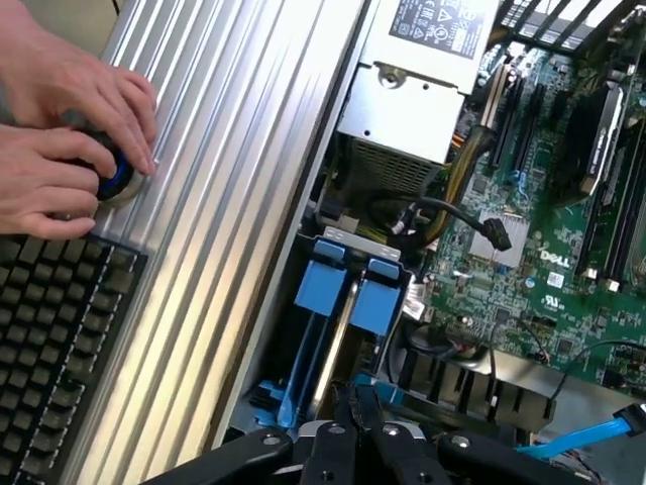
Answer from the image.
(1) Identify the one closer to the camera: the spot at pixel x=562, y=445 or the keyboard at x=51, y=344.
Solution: spot at pixel x=562, y=445
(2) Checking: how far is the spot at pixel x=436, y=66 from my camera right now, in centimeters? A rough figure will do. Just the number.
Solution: 22
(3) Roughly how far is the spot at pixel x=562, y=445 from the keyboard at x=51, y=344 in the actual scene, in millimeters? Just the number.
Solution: 397
